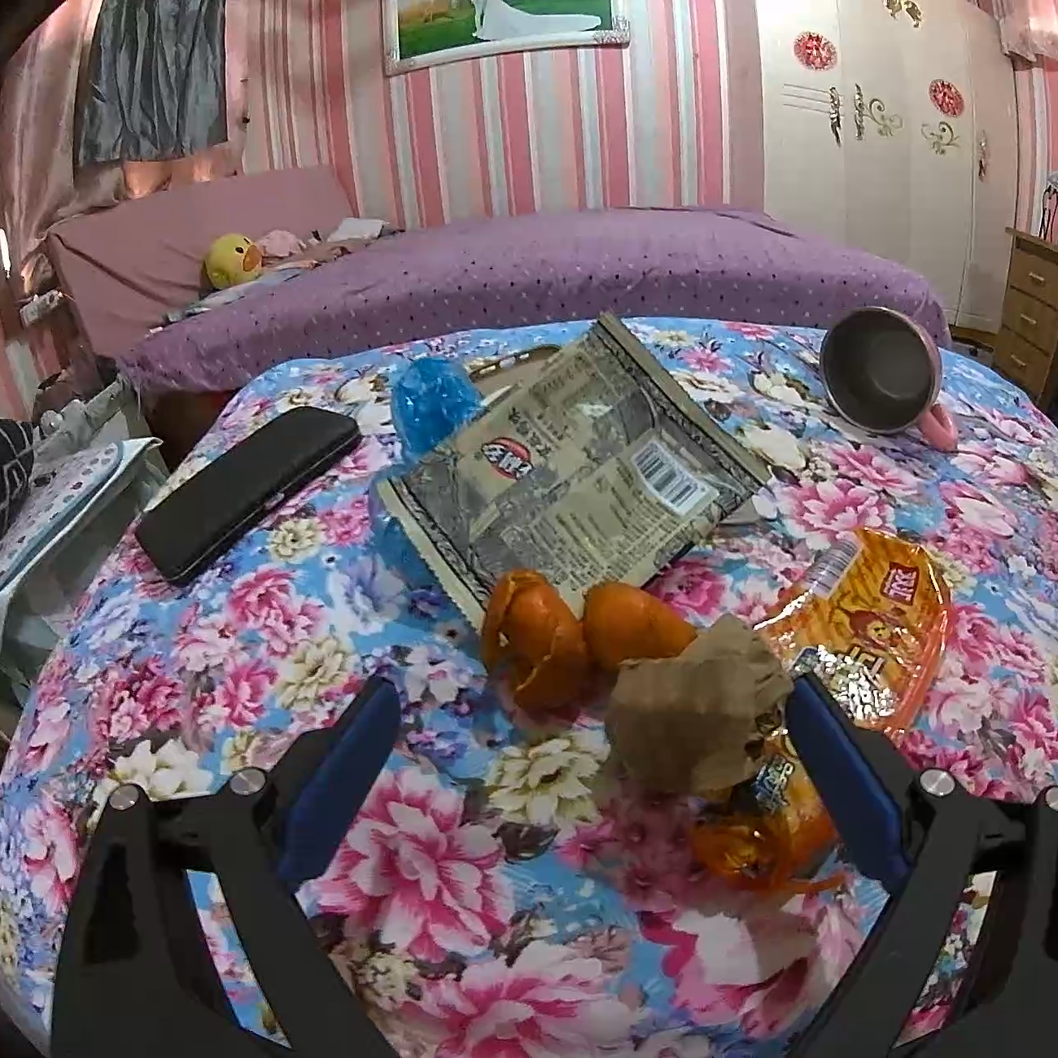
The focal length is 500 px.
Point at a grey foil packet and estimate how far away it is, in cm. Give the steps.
Pixel: (580, 471)
Endpoints: (506, 393), (645, 582)
Span in the image = sqrt((645 - 506)**2 + (582 - 393)**2) = 235 px
True span ~ 9.3 cm
Distance from the camera = focal length * true span / span in the image = 500 * 9.3 / 235 = 19.8 cm
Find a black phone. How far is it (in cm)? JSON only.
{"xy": [250, 489], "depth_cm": 23.7}
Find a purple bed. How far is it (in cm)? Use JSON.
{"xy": [548, 268], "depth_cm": 86.6}
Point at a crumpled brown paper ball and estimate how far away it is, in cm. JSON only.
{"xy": [697, 721], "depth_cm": 10.5}
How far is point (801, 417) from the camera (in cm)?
27.9
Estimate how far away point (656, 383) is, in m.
0.202
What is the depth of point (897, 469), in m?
0.243
